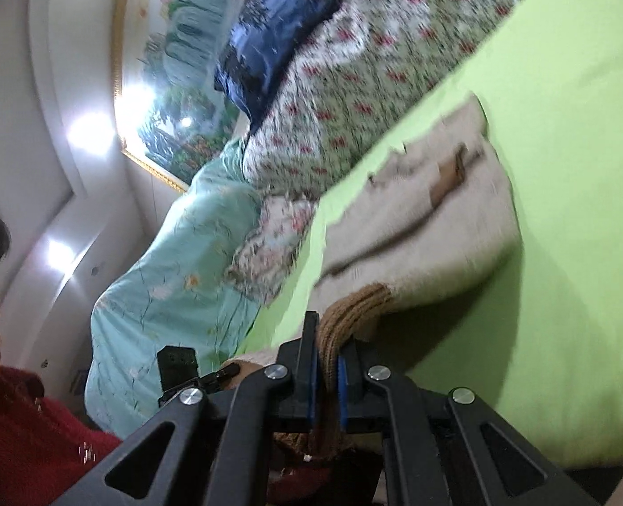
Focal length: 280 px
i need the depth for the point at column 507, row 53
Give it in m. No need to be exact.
0.29 meters

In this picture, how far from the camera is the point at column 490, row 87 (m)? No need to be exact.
0.32 meters

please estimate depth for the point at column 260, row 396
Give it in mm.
68 millimeters

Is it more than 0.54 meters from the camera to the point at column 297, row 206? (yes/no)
Yes

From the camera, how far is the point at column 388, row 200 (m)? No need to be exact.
0.49 meters

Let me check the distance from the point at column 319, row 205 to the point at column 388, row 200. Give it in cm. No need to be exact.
48 centimeters

